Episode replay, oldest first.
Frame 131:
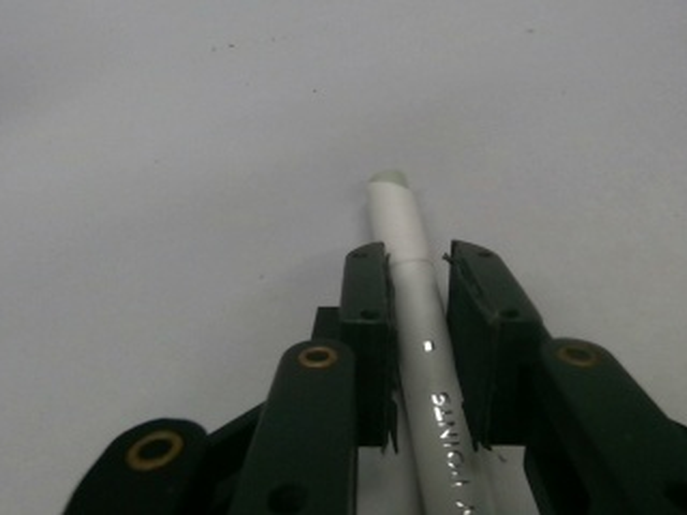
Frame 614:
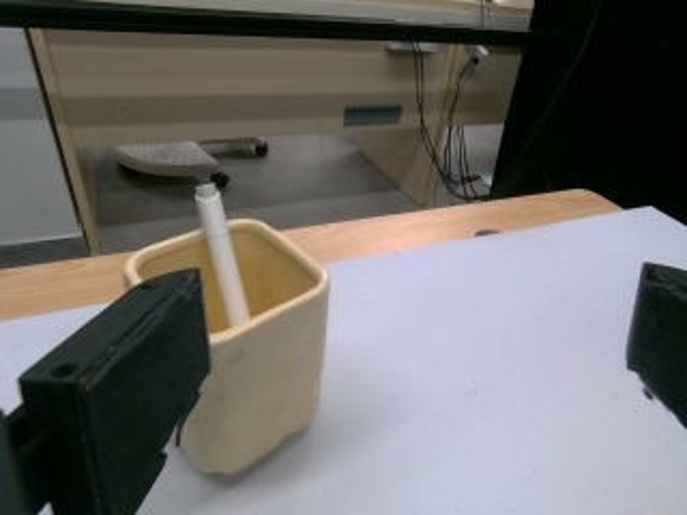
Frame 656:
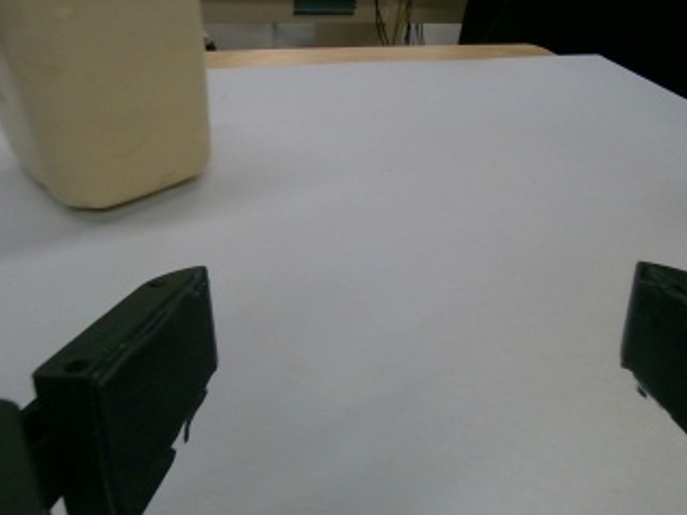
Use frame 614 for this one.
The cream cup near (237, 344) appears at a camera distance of 20 centimeters.
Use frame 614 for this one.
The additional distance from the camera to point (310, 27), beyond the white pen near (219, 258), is 76 centimeters.
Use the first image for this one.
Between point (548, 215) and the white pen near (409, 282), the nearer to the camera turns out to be the white pen near (409, 282).
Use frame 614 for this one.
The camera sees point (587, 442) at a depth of 30 centimeters.
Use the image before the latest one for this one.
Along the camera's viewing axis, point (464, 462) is 28 centimeters out.
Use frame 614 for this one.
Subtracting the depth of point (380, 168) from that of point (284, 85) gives -68 centimeters.
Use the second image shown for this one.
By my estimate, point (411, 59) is 147 centimeters from the camera.
